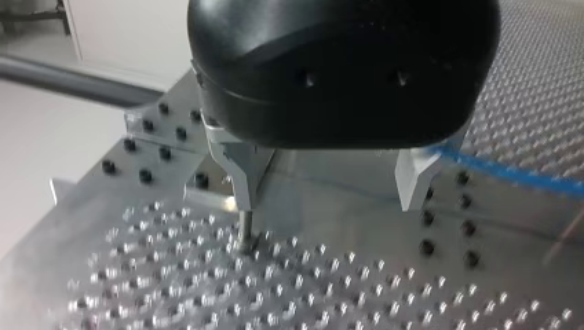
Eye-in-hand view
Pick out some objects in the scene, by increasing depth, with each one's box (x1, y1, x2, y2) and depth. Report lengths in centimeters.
1. black bolt: [464, 250, 479, 270], 28.9 cm
2. black bolt: [420, 239, 435, 257], 29.2 cm
3. black bolt: [196, 172, 209, 190], 31.1 cm
4. metal bracket: [50, 177, 76, 205], 31.2 cm
5. black bolt: [461, 220, 477, 236], 31.3 cm
6. black bolt: [423, 210, 434, 227], 31.4 cm
7. black bolt: [102, 160, 116, 175], 31.4 cm
8. black bolt: [139, 169, 153, 184], 31.4 cm
9. black bolt: [459, 194, 472, 209], 33.6 cm
10. black bolt: [123, 139, 136, 153], 33.7 cm
11. black bolt: [158, 147, 171, 161], 33.7 cm
12. black bolt: [456, 170, 470, 186], 35.7 cm
13. black bolt: [175, 126, 187, 142], 36.0 cm
14. black bolt: [142, 120, 154, 132], 36.1 cm
15. black bolt: [190, 110, 201, 122], 38.3 cm

